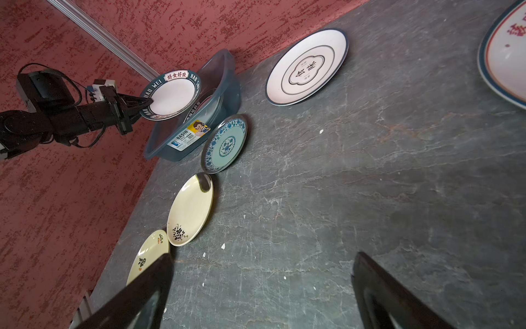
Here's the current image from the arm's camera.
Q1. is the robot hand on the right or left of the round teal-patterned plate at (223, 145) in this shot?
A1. right

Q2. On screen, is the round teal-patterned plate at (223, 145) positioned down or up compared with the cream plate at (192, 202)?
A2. up

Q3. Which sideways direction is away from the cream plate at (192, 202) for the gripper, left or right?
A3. right

